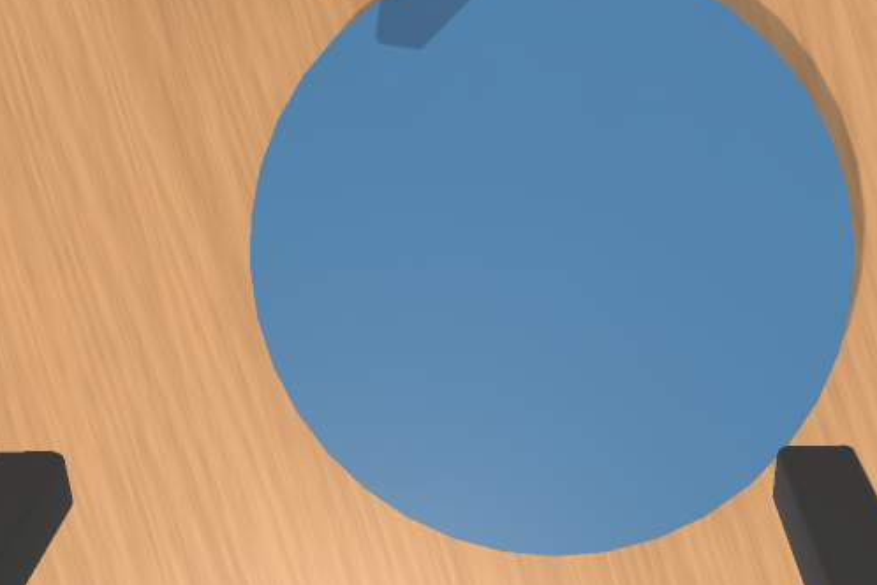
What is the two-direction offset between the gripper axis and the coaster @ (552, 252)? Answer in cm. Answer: 1.6 right / 0.1 up
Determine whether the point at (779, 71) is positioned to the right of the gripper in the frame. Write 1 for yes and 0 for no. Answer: 1
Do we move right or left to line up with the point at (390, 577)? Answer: left
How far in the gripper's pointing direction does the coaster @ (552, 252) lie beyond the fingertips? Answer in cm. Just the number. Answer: 5.5
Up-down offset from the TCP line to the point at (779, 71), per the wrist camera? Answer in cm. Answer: 2.9 up
